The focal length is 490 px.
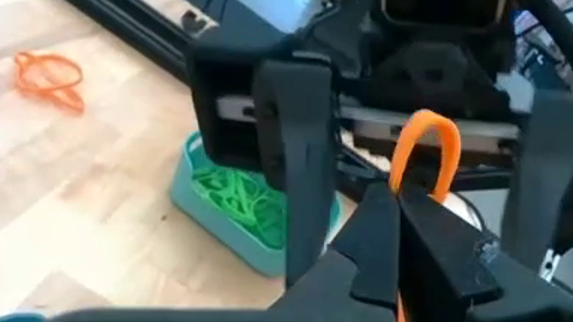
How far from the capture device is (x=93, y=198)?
1.398 ft

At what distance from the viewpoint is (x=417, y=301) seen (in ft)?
0.26

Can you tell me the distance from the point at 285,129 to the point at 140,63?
0.46 metres

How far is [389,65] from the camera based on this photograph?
7.01 inches

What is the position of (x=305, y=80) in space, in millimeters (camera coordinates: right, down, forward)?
(7, -28, 165)

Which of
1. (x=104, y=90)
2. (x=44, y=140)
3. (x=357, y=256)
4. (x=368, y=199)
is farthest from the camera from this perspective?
(x=104, y=90)

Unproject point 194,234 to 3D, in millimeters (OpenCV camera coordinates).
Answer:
(-81, 65, 453)

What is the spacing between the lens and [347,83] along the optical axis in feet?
0.60

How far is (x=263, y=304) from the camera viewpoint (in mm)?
438

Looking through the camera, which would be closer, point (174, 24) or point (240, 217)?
point (240, 217)

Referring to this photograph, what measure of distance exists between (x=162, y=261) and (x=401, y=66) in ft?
0.99

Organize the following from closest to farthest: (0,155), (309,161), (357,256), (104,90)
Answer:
(357,256) → (309,161) → (0,155) → (104,90)

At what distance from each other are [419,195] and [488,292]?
0.124 ft

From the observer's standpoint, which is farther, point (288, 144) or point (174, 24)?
point (174, 24)

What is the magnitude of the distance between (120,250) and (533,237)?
34.5cm

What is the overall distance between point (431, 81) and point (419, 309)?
0.381 feet

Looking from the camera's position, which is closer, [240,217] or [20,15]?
[240,217]

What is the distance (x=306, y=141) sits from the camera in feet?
0.52

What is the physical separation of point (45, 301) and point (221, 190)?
16.2 cm

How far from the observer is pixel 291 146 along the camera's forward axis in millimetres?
160

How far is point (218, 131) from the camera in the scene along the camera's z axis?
20.7 centimetres

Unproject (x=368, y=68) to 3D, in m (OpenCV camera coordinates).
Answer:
(0.032, -0.036, 0.184)

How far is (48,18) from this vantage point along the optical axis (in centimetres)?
55.4
